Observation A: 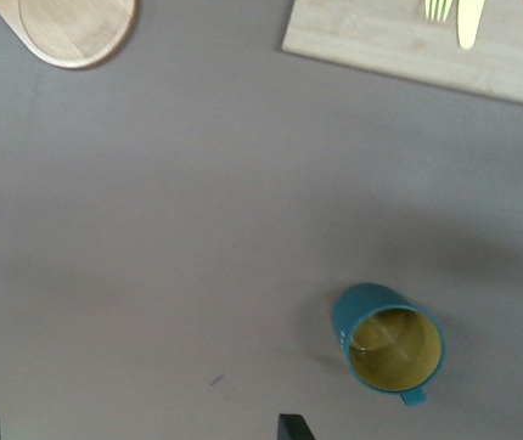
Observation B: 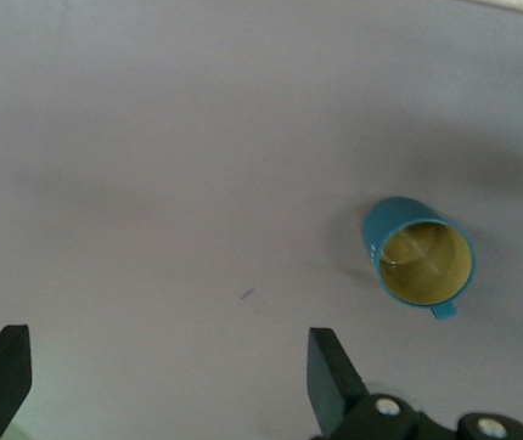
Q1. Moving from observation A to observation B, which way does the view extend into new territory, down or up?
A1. Down.

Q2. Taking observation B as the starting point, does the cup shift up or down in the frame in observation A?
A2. Down.

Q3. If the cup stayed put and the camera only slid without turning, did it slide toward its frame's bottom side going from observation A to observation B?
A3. Yes.

